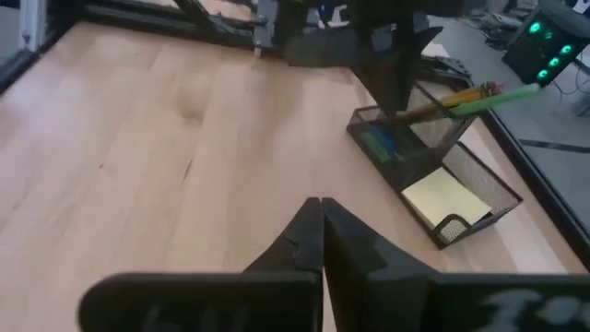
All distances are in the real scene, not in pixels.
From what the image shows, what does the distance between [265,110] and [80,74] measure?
256 mm

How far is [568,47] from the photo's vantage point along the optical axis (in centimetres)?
258.0

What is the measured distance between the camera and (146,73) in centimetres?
43.4

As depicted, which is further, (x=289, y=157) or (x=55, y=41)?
(x=55, y=41)

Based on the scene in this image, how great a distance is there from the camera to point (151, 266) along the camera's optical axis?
261 millimetres

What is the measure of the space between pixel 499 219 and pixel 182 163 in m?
0.38

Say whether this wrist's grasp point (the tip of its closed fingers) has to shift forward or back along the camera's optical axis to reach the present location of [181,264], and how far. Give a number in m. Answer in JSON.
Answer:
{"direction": "forward", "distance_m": 0.158}

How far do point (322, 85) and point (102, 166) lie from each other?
342 mm

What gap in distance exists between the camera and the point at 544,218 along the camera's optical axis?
398 mm

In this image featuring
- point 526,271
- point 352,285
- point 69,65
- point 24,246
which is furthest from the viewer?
point 69,65

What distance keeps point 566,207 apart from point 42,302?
1.916 ft

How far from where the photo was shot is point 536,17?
111.88 inches

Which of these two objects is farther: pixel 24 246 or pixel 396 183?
pixel 396 183

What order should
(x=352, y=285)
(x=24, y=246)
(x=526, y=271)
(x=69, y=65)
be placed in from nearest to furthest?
(x=352, y=285) → (x=24, y=246) → (x=526, y=271) → (x=69, y=65)

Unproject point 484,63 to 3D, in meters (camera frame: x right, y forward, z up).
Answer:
(1.892, 2.949, 0.996)

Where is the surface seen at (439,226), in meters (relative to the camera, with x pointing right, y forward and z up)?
(0.164, 0.336, -0.071)

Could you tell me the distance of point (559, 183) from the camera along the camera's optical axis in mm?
1926

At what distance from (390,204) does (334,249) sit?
29.9 centimetres

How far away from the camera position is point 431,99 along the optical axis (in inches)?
14.29

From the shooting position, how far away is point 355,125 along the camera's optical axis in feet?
1.40

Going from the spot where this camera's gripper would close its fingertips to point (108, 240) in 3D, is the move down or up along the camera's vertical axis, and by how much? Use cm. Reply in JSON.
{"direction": "down", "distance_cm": 5.1}

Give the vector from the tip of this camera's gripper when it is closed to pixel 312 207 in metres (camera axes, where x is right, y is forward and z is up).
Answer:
(-0.005, -0.012, 0.004)

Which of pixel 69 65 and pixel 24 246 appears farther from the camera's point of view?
pixel 69 65

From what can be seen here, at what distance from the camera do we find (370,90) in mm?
293

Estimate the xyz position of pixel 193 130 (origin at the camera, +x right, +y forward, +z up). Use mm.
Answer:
(-127, 377, 41)

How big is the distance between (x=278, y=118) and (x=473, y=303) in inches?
15.86

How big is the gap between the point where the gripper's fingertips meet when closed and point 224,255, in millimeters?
199
